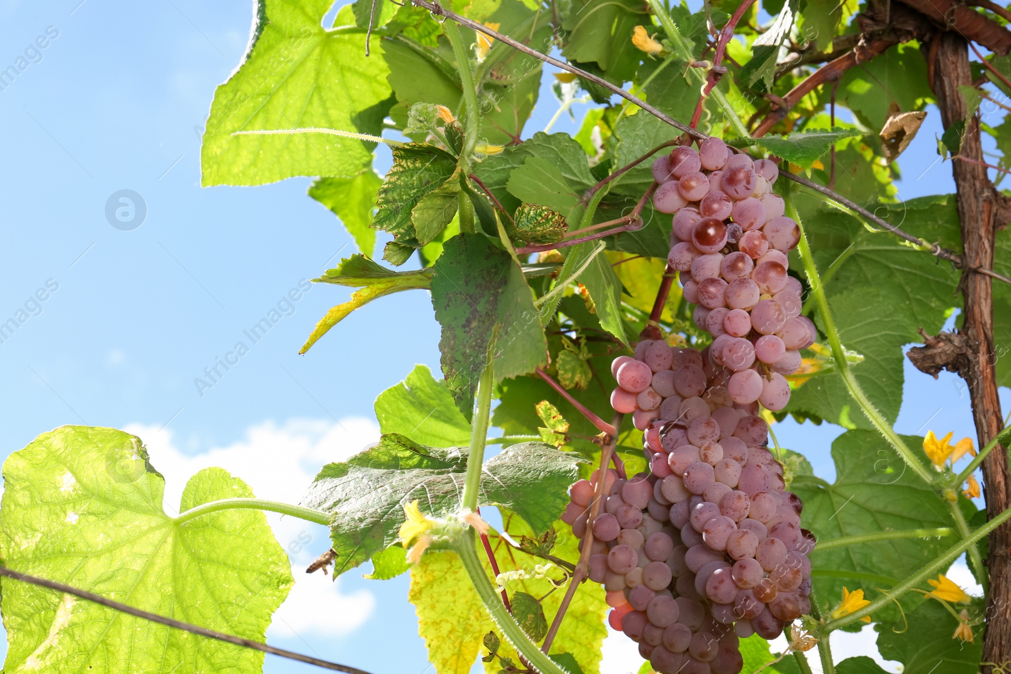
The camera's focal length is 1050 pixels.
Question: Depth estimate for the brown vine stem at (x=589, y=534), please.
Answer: 56.0 cm

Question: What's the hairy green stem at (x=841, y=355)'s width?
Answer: 0.7 cm

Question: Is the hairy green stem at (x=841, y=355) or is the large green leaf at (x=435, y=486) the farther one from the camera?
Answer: the hairy green stem

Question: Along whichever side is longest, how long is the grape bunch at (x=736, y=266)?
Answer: 14.1 cm

